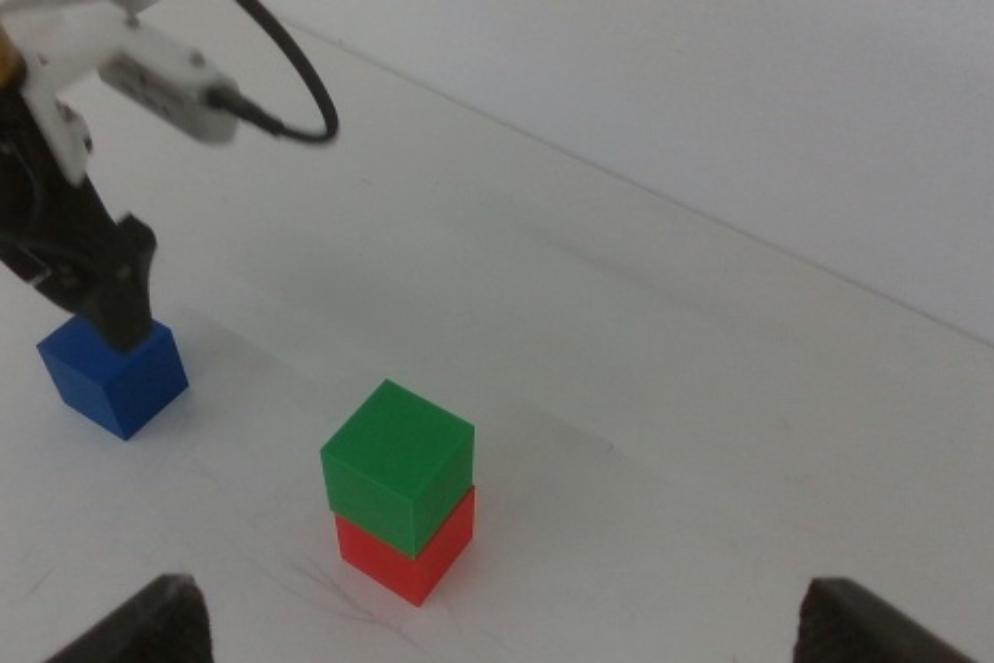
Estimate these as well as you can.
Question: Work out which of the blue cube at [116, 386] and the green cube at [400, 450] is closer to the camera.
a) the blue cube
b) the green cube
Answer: b

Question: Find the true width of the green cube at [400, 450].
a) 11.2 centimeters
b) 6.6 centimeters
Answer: b

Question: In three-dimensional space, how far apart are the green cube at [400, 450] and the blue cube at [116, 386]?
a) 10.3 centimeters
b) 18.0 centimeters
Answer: b

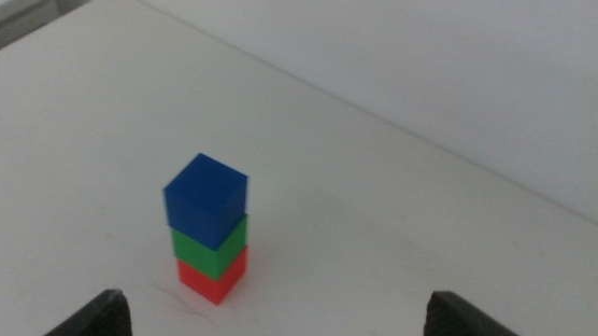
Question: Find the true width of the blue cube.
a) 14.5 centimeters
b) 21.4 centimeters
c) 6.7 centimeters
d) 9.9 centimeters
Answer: c

